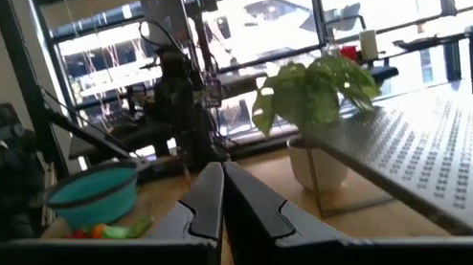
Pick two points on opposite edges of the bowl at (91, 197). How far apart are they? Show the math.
True size ≈ 15.3 cm
Edges: (53, 210), (135, 183)
Apparent size = √((135 − 53)² + (210 − 183)²) = 86 px
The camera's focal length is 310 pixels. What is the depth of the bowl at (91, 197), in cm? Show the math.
Depth = focal length × true size ÷ apparent size = 310 × 15.3 ÷ 86 = 55.2 cm
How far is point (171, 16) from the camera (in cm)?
134.8
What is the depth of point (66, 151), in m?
0.77
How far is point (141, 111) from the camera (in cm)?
64.3
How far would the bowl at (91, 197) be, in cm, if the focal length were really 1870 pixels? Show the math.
Depth = focal length × true size ÷ apparent size = 1870 × 15.3 ÷ 86 = 332.7 cm
